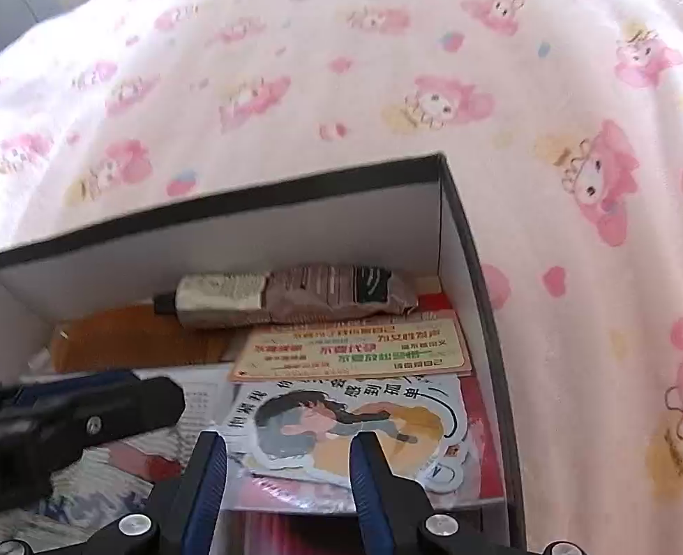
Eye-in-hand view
[request] Is it more than 13 centimeters from the camera to the round cartoon sticker seen at (341, 428)? (yes/no)
[reply] yes
[request] Is it more than 58 centimeters from the camera to the black cap seen at (166, 304)? (yes/no)
[reply] no
[request] Is it more than 19 centimeters from the camera to the bedspread seen at (606, 167)? (yes/no)
[reply] yes
[request] Is it more than 8 centimeters from the camera to the orange card seen at (355, 352)? (yes/no)
[reply] yes
[request] Is it more than 30 centimeters from the camera to point (335, 390)? (yes/no)
[reply] no
[request] Is it more than 9 centimeters from the camera to point (554, 408)? (yes/no)
[reply] yes
[request] Check if point (454, 322) is closer to camera than the brown sachet seen at (135, 342). (yes/no)
[reply] yes
